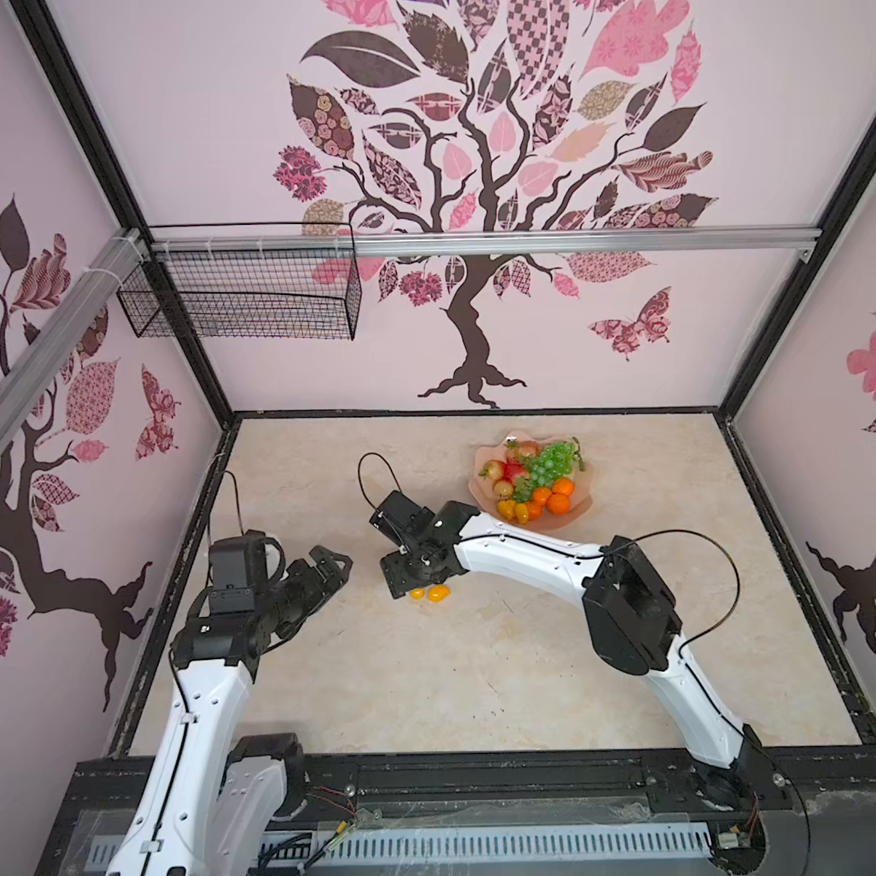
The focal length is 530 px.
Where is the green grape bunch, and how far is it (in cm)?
(555, 461), 104.4 cm
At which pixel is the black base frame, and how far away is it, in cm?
(810, 823), 69.3 cm
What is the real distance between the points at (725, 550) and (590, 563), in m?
0.144
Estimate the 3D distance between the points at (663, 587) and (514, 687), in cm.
37.1
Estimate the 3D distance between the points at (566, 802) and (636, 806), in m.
0.098
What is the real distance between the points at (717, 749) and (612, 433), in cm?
69.1
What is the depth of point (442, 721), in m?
0.820
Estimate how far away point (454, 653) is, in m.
0.885
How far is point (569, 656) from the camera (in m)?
0.882
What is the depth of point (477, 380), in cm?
122.4
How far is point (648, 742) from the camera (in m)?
0.798
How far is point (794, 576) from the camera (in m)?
1.022
